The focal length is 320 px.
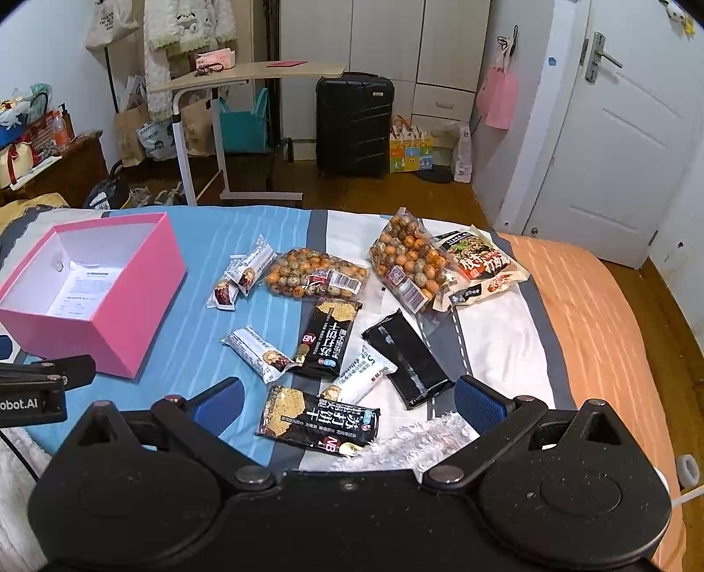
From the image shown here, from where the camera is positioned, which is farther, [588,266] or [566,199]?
[566,199]

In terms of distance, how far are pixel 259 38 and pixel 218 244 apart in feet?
5.14

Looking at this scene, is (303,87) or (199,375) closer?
(199,375)

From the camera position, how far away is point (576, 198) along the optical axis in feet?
3.62

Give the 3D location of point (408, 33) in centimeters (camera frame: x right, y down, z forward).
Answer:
(29.6, -133.4, 117.6)

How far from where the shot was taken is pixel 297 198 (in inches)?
53.65

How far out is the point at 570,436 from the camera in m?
0.06

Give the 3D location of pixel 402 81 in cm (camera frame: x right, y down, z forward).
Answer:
(28.1, -115.1, 138.4)

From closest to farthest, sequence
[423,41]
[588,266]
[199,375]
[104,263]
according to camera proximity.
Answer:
[199,375]
[104,263]
[588,266]
[423,41]

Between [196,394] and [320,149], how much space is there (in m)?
1.43

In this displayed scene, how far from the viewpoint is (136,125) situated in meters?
1.25

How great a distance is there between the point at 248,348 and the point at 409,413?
0.629ft

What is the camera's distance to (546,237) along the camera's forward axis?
1286 millimetres

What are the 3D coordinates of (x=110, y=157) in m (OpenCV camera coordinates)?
(-1.353, -0.843, 1.354)

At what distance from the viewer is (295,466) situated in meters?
0.29

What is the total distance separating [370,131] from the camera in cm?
139.9

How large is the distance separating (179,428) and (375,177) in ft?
5.59

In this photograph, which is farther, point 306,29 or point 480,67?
point 480,67

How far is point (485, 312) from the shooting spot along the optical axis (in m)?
0.43

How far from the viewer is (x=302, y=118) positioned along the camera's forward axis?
1506 mm

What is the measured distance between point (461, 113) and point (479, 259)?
4.989ft

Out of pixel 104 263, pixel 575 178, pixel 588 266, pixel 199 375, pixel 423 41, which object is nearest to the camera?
pixel 199 375

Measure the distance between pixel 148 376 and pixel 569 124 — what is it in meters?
1.45
